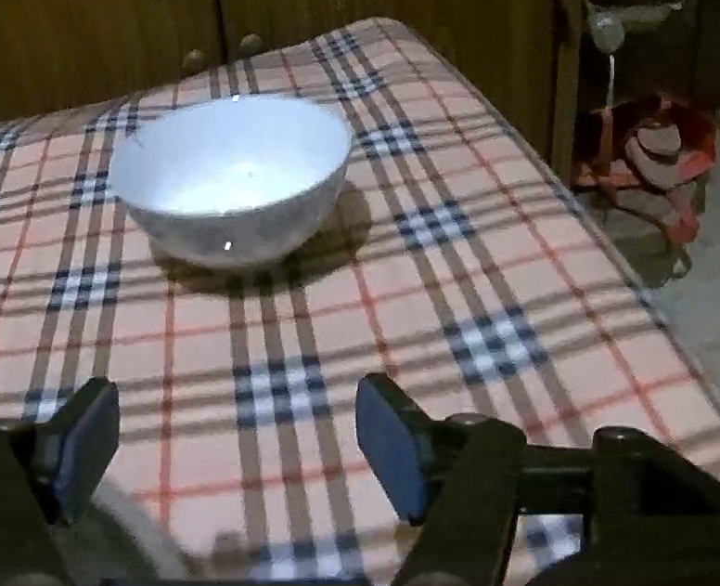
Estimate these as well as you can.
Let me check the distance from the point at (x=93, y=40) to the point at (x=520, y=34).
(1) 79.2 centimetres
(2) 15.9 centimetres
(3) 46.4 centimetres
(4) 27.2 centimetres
3
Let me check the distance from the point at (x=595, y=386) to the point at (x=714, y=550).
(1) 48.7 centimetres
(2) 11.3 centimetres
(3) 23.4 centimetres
3
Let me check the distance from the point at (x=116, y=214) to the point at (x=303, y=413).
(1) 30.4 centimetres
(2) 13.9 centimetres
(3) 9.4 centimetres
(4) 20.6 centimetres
4
